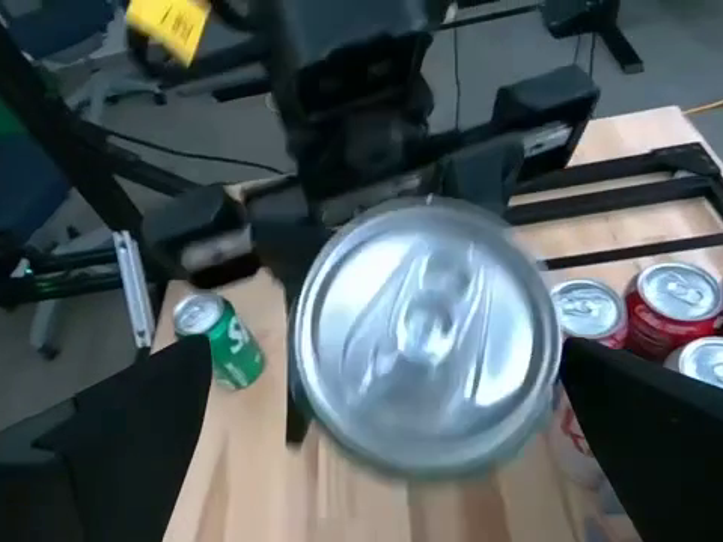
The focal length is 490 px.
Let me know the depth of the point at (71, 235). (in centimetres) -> Somewhere near 201.7 cm.
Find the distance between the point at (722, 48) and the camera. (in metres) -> Maybe 2.092 m.
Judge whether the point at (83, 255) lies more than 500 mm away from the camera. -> Yes
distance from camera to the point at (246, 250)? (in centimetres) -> Roughly 19.2 cm.
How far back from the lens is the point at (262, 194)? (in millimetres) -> Maybe 193 mm.
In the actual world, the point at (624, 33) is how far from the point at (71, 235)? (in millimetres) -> The distance is about 2656 mm.
